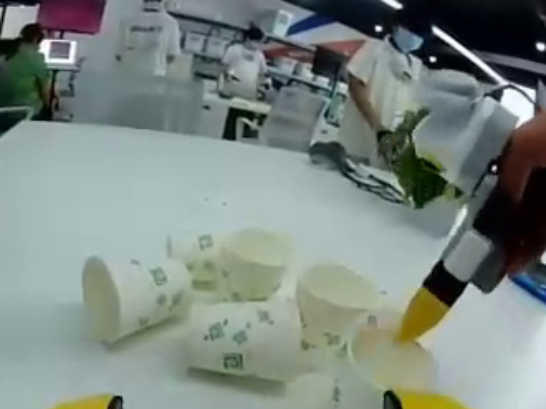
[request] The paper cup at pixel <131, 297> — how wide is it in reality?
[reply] Probably around 5.9 cm.
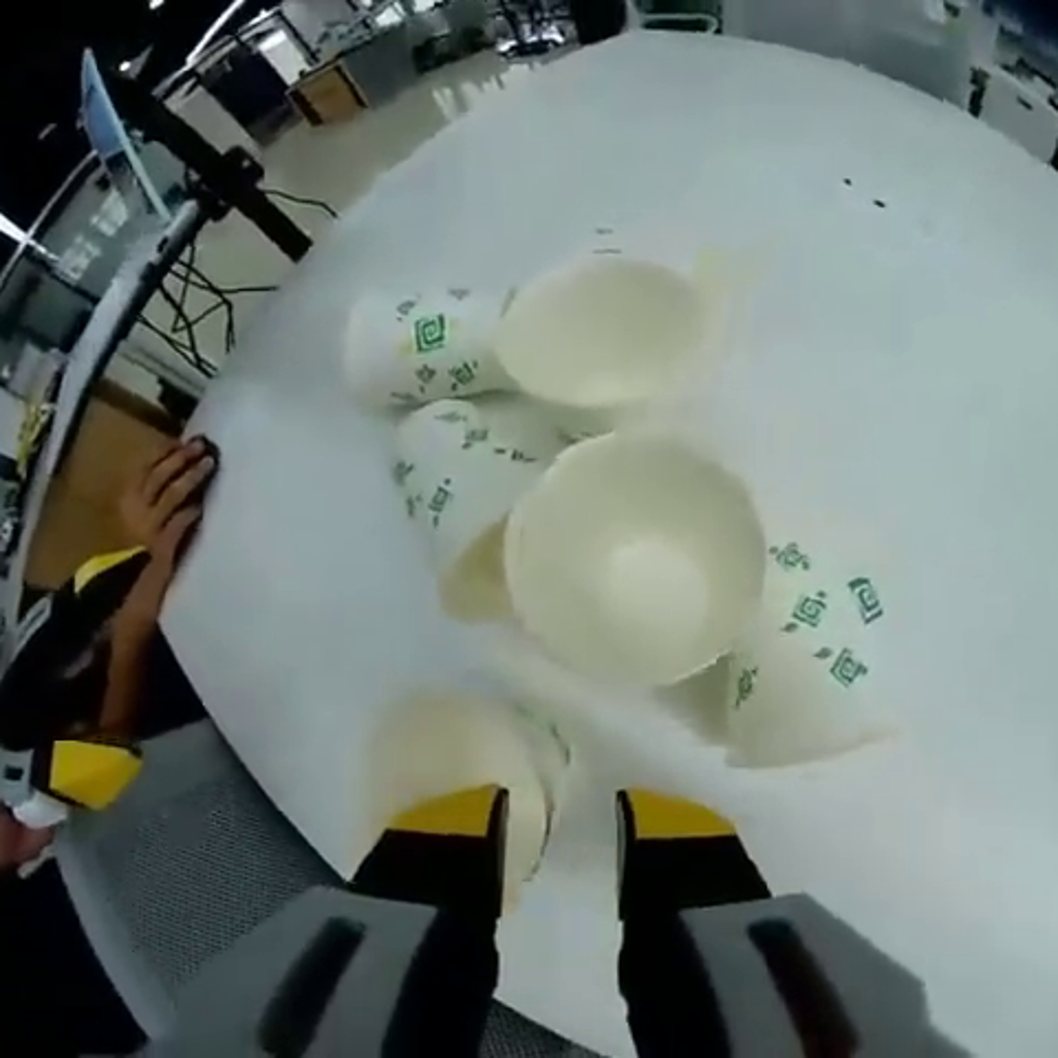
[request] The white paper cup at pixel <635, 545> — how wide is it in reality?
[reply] Probably around 7.1 cm.
